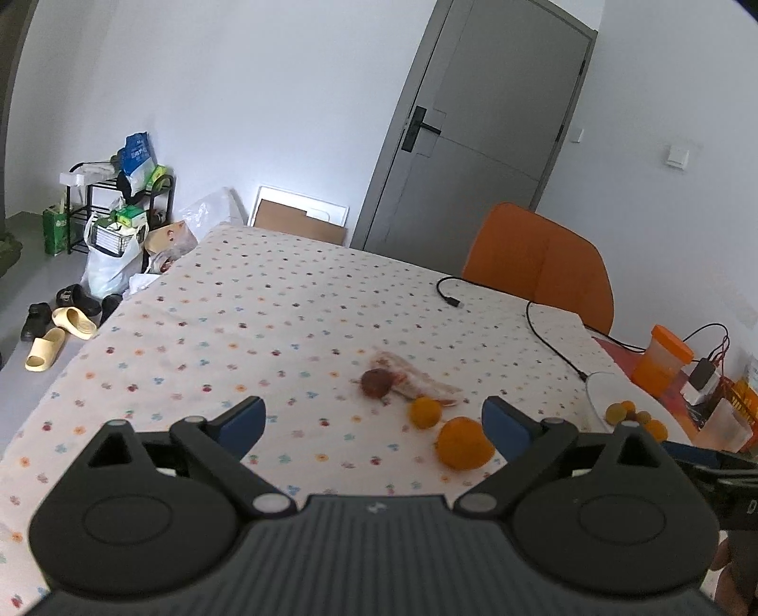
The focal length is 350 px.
[request] Which is closer to the camera if you compare the orange-lidded jar @ (667, 354) and the brown fruit @ (374, 381)? Answer in a sentence.
[reply] Looking at the orange-lidded jar @ (667, 354) and the brown fruit @ (374, 381), what sits nearer the lens is the brown fruit.
[request] Would you mind estimating how wide the brown fruit @ (374, 381) is? Tell me briefly.
[reply] In reality, the brown fruit @ (374, 381) is 0.026 m wide.
[request] In three-dimensional space, how far apart are the brown fruit @ (374, 381) and the orange-lidded jar @ (667, 354)? Answer in a sentence.
[reply] As the crow flies, the brown fruit @ (374, 381) to the orange-lidded jar @ (667, 354) is 0.534 m.
